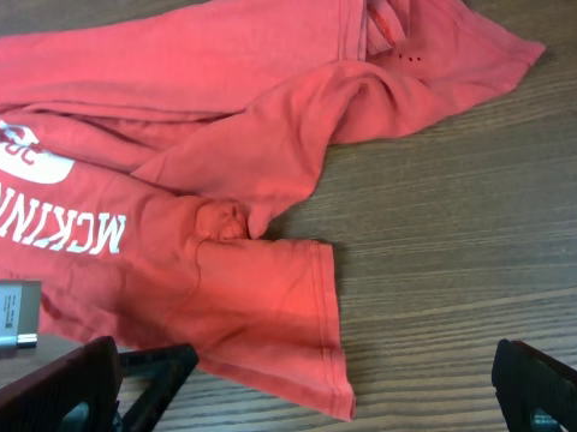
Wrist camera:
The spot at (237, 149) appears at a camera distance of 30.7 centimetres.
The depth of the spot at (88, 160) is 34.7 centimetres.
Between the spot at (232, 264) and the spot at (45, 64), the more distant from the lens is the spot at (45, 64).
